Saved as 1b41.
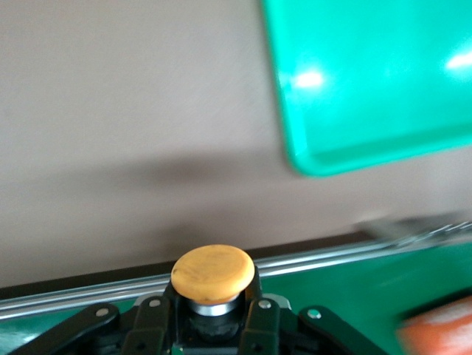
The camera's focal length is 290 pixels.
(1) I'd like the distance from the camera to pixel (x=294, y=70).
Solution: 11 in.
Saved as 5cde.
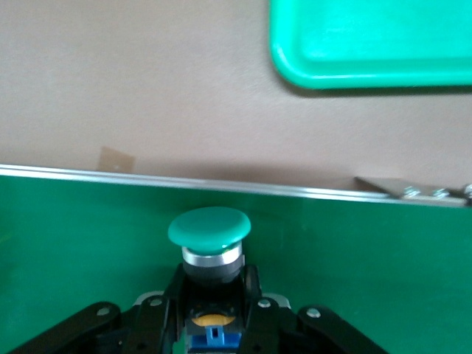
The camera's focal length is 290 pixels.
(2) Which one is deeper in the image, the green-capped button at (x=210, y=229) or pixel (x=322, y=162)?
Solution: Pixel (x=322, y=162).
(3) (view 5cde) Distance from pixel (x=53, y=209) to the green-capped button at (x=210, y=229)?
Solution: 4 in.
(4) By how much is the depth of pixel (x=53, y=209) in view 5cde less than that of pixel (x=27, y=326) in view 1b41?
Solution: 2 in.
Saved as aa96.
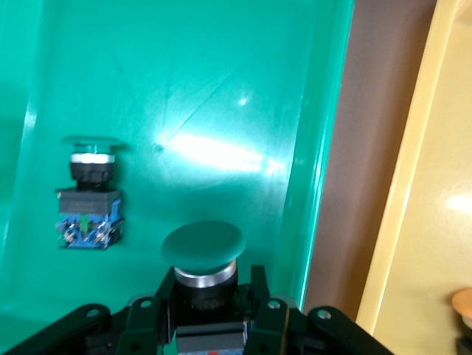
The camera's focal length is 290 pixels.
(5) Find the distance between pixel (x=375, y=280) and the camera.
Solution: 8 in.
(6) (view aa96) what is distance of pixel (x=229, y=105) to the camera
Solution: 9 in.
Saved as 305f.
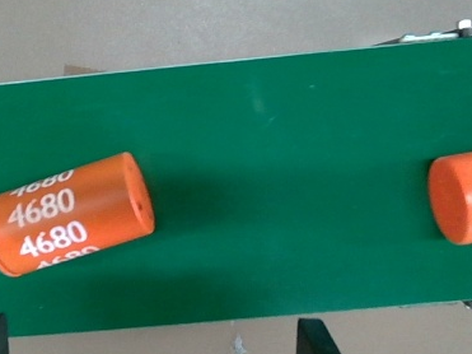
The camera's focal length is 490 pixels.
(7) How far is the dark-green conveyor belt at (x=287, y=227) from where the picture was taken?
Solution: 11 in.
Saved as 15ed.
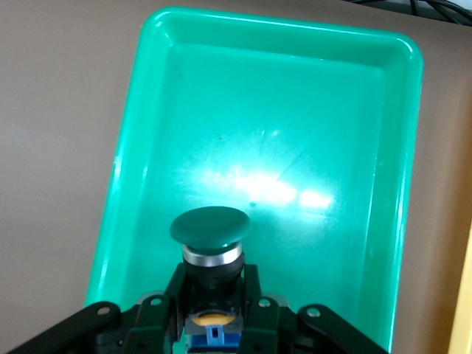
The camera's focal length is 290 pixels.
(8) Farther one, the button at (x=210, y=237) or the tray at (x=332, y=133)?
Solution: The tray.
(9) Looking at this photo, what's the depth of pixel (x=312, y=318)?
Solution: 4 in.
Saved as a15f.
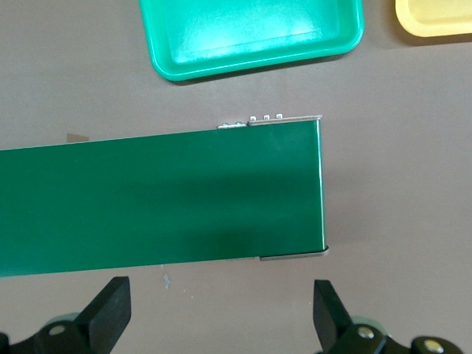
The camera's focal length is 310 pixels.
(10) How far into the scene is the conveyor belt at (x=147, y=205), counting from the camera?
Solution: 14 in.
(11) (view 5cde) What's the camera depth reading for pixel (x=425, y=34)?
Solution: 8 in.
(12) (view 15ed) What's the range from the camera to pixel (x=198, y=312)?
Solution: 5 in.
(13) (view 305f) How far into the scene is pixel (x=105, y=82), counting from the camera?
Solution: 10 in.
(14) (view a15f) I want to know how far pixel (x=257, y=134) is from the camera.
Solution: 13 in.
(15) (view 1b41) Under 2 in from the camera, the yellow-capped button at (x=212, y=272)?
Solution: No.
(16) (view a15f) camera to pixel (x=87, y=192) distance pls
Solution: 14 in.
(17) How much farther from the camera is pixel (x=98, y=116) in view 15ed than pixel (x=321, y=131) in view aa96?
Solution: 3 in.
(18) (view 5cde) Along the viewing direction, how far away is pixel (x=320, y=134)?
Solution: 8 in.
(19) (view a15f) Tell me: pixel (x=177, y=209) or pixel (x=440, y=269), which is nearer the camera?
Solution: Pixel (x=177, y=209).
